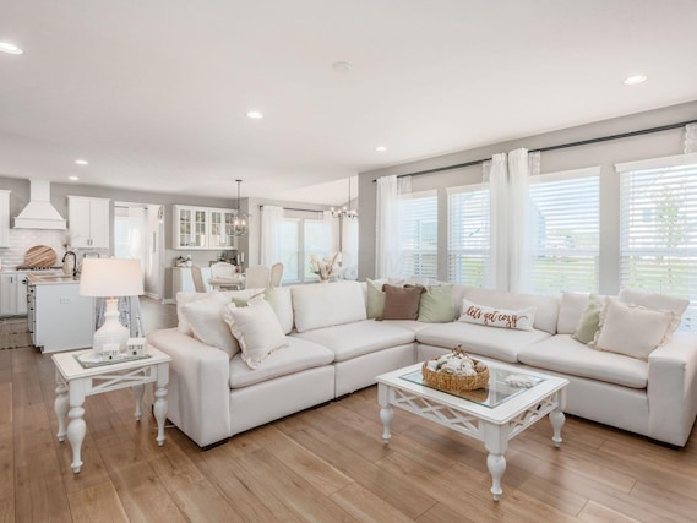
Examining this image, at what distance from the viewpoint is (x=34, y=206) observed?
23.3 feet

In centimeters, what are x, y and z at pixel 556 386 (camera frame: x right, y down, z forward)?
(128, 76, 233)

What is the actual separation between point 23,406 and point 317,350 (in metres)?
2.37

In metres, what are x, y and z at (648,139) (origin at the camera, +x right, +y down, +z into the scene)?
(2.73, -1.11, 3.42)

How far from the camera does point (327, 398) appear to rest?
3156 millimetres

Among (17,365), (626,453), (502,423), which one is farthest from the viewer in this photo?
(17,365)

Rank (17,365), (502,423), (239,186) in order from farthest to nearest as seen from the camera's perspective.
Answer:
1. (239,186)
2. (17,365)
3. (502,423)

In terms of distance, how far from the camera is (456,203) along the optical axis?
16.4 ft

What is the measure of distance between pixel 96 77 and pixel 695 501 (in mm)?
4554

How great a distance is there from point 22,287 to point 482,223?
24.6 ft

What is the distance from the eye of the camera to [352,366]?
3.34m

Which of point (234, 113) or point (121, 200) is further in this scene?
point (121, 200)

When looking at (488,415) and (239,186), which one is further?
(239,186)

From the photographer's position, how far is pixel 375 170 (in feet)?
19.8

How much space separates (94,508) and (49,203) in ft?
23.4

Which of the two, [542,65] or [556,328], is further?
[556,328]

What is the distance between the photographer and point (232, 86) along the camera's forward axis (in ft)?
10.1

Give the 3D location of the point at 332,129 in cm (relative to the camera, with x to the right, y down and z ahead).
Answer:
(-16, -139, 410)

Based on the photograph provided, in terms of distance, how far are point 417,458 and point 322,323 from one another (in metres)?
1.77

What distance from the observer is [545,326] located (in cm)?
367

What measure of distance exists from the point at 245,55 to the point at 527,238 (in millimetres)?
3301

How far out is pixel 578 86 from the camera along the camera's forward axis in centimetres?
297

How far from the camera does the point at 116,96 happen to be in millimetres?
3297
